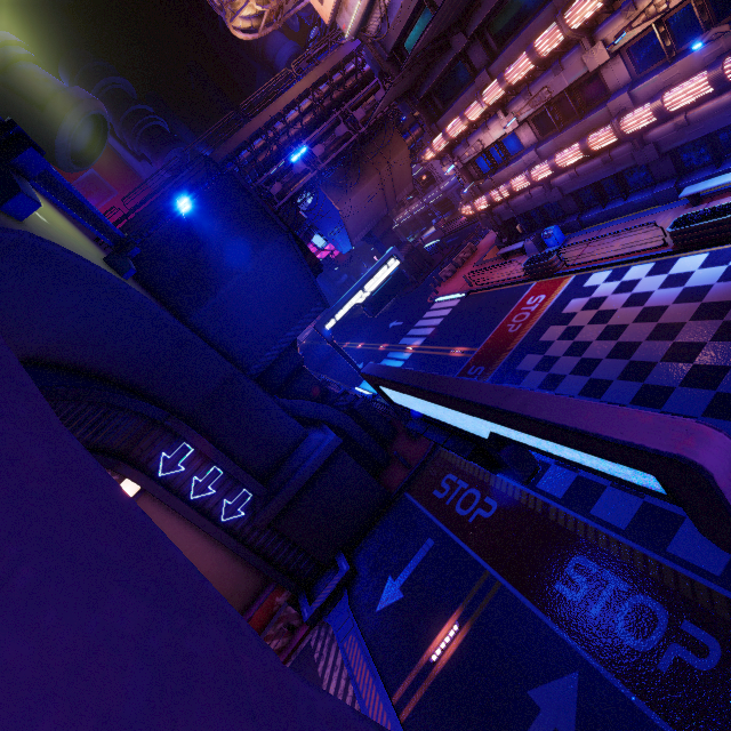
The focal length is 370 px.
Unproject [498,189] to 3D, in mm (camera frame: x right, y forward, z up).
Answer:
(8129, 22328, 10780)

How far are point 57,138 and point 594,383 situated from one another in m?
19.0

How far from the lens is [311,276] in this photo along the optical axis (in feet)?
52.0

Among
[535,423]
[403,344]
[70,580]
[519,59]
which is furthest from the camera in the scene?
[403,344]

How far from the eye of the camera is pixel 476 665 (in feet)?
29.2

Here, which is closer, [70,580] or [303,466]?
[70,580]

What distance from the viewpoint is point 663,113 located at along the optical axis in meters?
14.3

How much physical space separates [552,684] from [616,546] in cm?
330

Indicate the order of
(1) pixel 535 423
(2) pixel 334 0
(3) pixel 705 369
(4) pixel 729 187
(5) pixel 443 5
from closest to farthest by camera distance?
(1) pixel 535 423
(3) pixel 705 369
(5) pixel 443 5
(4) pixel 729 187
(2) pixel 334 0

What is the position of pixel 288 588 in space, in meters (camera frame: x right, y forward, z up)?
(-3.10, 14.68, -8.97)

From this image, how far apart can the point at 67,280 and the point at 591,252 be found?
20281mm

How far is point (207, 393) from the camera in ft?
43.8

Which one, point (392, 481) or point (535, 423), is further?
point (392, 481)

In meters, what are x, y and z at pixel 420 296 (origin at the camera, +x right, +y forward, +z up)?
(5.43, 35.81, 6.77)

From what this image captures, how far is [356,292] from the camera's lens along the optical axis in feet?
53.6

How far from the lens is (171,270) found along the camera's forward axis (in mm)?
12469

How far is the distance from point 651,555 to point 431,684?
621 cm

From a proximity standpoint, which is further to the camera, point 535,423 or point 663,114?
point 663,114

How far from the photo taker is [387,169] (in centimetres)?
3334

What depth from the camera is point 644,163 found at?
16.7m

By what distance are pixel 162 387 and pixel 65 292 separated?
5863mm

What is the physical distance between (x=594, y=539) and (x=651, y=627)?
206 centimetres

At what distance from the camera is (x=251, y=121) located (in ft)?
86.6
